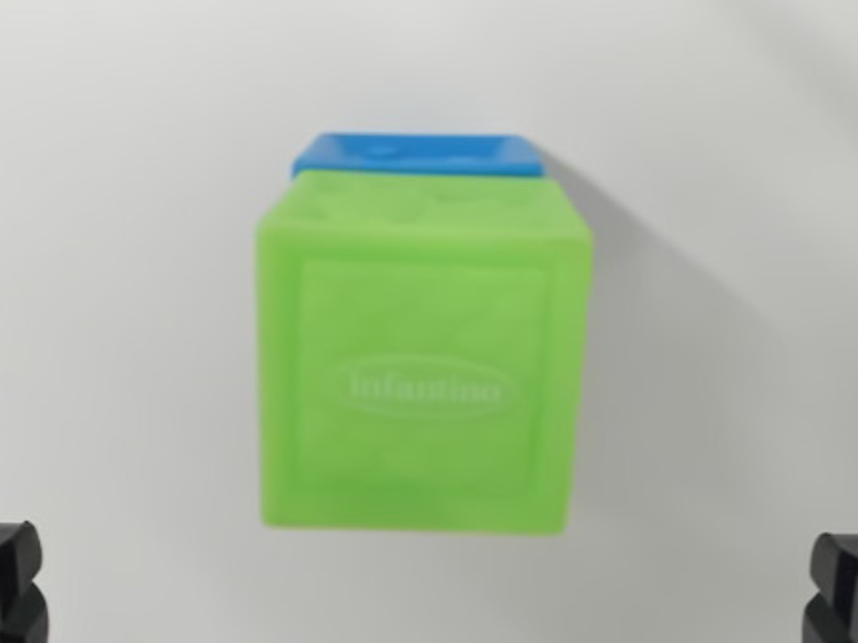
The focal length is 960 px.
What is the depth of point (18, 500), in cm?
27.5
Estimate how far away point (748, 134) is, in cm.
25.0
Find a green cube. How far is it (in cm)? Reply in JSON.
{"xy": [424, 298], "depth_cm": 15.2}
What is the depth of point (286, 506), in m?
0.16
